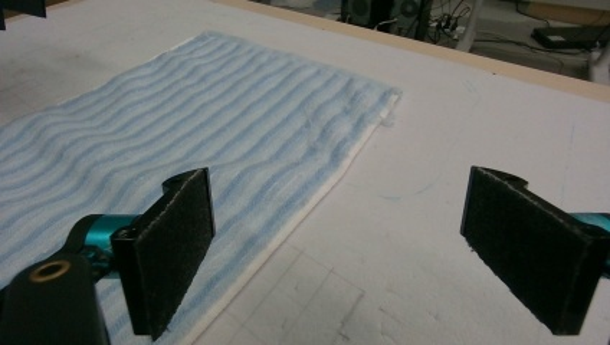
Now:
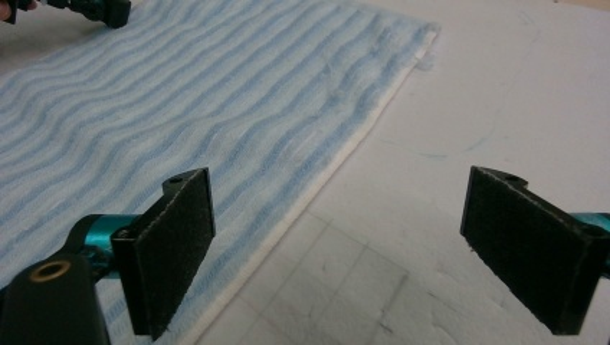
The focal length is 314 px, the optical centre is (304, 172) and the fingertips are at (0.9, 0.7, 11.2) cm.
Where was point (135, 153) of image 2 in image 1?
[143, 190]
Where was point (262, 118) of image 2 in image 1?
[252, 163]
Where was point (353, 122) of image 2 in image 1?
[328, 170]
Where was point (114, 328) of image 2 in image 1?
[118, 338]
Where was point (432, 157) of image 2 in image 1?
[389, 199]
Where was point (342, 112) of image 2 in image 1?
[320, 160]
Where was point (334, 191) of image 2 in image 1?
[309, 226]
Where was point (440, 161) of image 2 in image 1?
[395, 202]
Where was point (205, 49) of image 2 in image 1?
[204, 102]
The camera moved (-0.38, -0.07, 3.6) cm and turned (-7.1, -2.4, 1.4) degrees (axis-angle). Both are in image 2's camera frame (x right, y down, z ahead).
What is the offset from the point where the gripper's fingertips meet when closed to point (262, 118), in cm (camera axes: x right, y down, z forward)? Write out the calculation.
In image 1: (252, 163)
Lens distortion: small
Without the rotation = (252, 163) rotated by (7.1, 2.4, -1.4) degrees = (264, 125)
Parallax in y = 125 - 118 = 7 px, too small to triangulate
Estimated depth ~ 18.9 cm
Right of the camera = (x - centre x) * depth / focal length = (262 - 304) * 18.9 / 314 = -2.5 cm
Down from the camera = (y - centre y) * depth / focal length = (118 - 172) * 18.9 / 314 = -3.3 cm
From the fingertips = (right, down, depth) - fingertips = (-2.5, -3.3, 18.9) - (0.9, 0.7, 11.2) = (-3.4, -4.0, 7.7) cm
Would closing now pinch that exact spot? no
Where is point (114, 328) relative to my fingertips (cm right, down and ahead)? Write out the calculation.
In image 1: (118, 338)
Lens distortion: small
Without the rotation = (118, 338) rotated by (7.1, 2.4, -1.4) degrees = (148, 292)
Parallax in y = 292 - 328 = -36 px
Pixels from centre = 292 - 172 = 120 px
Depth = (focal length * move down - pixels from centre * move ahead) / parallax = (314 * (-0.07) - 120 * 3.6) / (-36) = (-21.98 - 432) / (-36) = -453.98 / (-36) = 12.6 cm
Right of the camera ~ -7.7 cm
Down from the camera ~ 6.4 cm
From the fingertips = (right, down, depth) - fingertips = (-7.7, 6.4, 12.6) - (0.9, 0.7, 11.2) = (-8.6, 5.7, 1.4) cm
Would closing now pinch that exact spot? no
